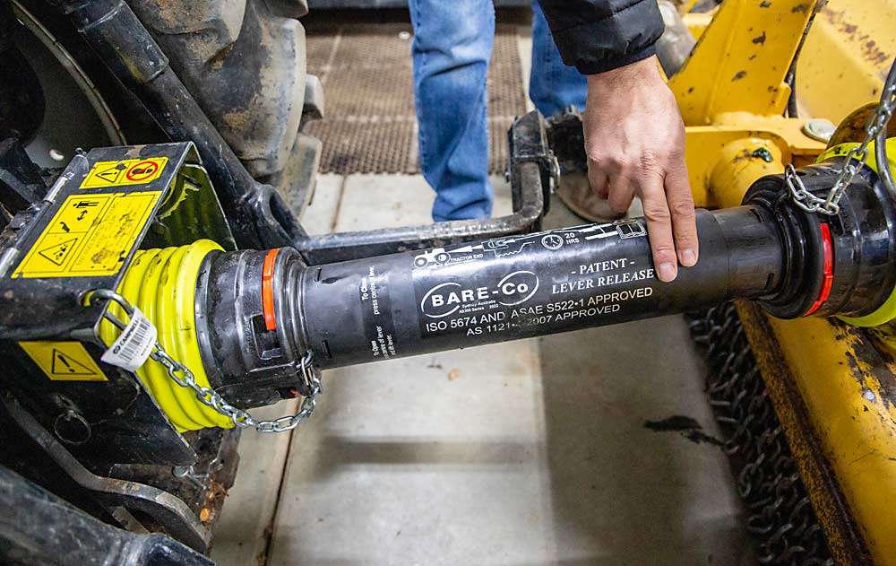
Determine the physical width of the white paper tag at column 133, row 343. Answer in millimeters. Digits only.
28
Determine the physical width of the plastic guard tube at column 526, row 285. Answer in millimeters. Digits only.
99
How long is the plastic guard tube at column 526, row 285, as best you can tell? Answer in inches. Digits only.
18.8
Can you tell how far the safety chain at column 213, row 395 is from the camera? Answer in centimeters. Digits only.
65.1
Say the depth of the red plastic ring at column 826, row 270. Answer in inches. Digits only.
26.2
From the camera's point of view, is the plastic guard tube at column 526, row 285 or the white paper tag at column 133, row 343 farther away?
plastic guard tube
